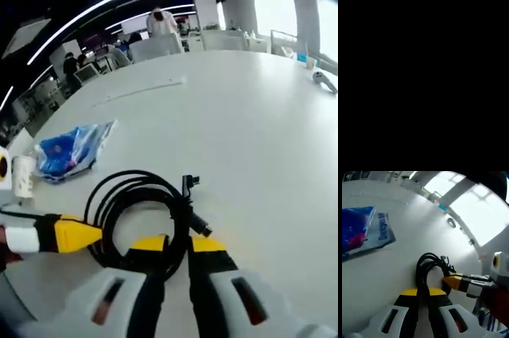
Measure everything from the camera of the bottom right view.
Comparing the spot at (465, 222) with the white table located at (372, 282), the object at greater depth is the spot at (465, 222).
From the viewpoint, the spot at (404, 214) is farther than the spot at (432, 261) by approximately 0.068 m.
The scene depth at the spot at (439, 256) is 0.225 m.
As the crow flies, the white table located at (372, 282) to the spot at (437, 280) is 0.135 m.
The range from the camera to the spot at (400, 288) is 0.105 m.
